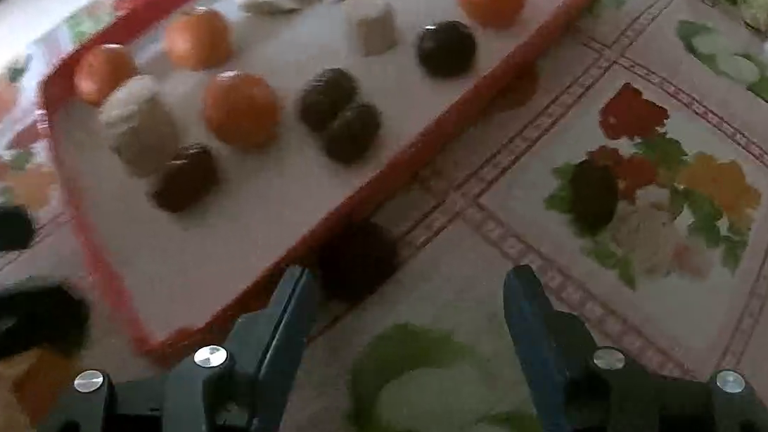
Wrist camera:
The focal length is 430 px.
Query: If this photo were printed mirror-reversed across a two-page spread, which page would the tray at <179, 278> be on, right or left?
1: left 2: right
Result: 2
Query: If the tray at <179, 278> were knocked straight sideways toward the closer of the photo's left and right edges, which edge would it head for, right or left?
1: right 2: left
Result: 2
